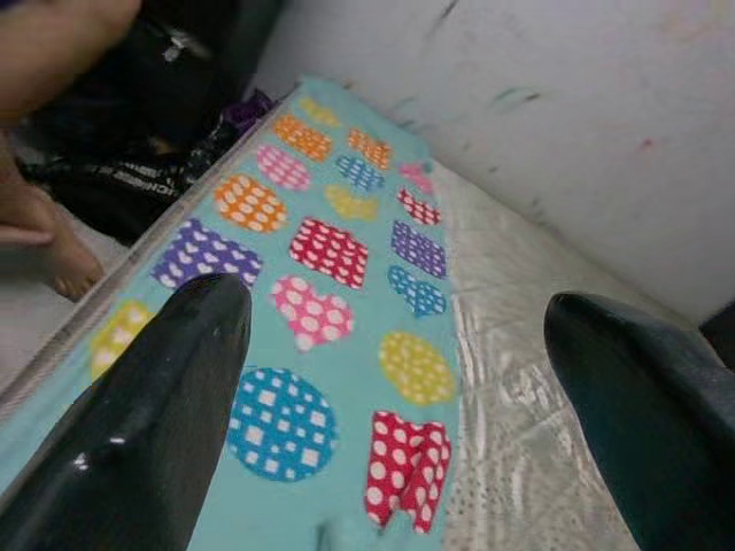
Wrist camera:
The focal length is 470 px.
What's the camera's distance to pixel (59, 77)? Depth: 28.0 inches.
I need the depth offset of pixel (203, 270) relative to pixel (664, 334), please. Pixel (203, 270) is farther by 20.5 inches.
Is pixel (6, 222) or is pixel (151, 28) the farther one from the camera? Pixel (151, 28) is deeper.
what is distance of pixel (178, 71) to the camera Around 42.5 inches.
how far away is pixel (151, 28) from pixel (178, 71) 3.9 inches or so.
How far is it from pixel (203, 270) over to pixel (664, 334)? approx 23.0 inches
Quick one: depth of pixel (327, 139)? Depth: 42.7 inches.
